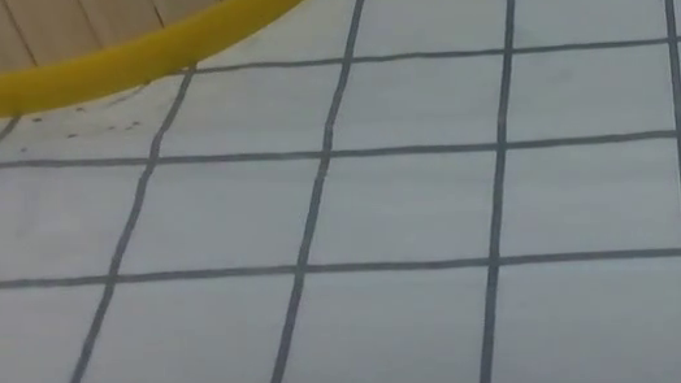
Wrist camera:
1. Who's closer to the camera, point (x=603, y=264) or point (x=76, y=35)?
Of point (x=603, y=264) and point (x=76, y=35), the lower depth value goes to point (x=603, y=264).
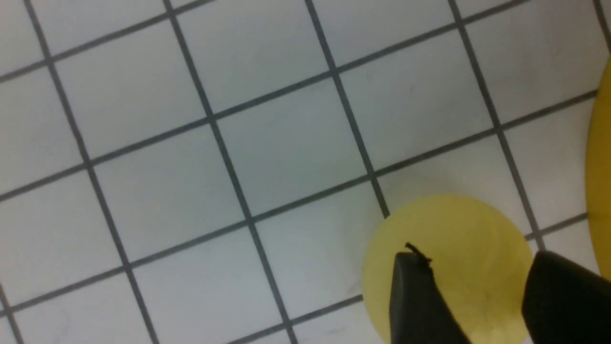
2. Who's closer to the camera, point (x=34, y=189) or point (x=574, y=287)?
Of point (x=34, y=189) and point (x=574, y=287), the lower depth value goes to point (x=574, y=287).
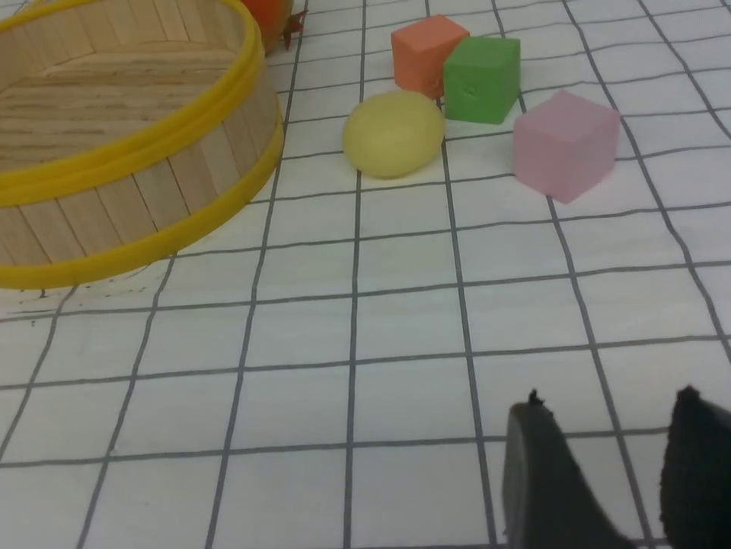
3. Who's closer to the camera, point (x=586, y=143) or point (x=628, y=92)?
Of point (x=586, y=143) and point (x=628, y=92), the lower depth value goes to point (x=586, y=143).
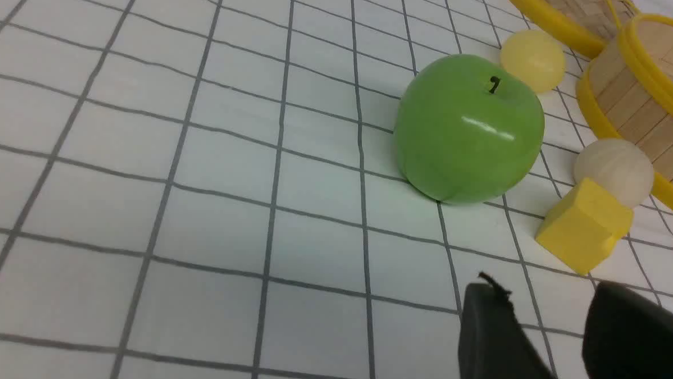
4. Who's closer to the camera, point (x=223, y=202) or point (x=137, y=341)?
Of point (x=223, y=202) and point (x=137, y=341), the lower depth value goes to point (x=137, y=341).
